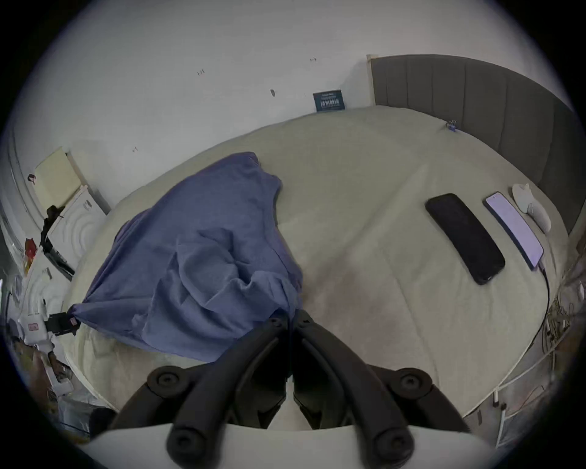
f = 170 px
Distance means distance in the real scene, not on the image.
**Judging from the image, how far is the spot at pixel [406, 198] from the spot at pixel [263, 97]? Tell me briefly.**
Around 0.952 m.

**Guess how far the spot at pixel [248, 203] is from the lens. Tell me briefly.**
0.292 m.

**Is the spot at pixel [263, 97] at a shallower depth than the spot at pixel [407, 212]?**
Nope

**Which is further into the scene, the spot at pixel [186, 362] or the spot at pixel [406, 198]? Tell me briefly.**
I think the spot at pixel [406, 198].

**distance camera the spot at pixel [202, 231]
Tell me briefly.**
I'd say 0.258 m.

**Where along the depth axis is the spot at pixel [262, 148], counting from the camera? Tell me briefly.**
Maybe 0.515 m.

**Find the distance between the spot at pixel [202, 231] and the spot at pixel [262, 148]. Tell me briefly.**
~0.380 m

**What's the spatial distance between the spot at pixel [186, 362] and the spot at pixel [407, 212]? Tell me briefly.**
About 0.345 m, straight-line.

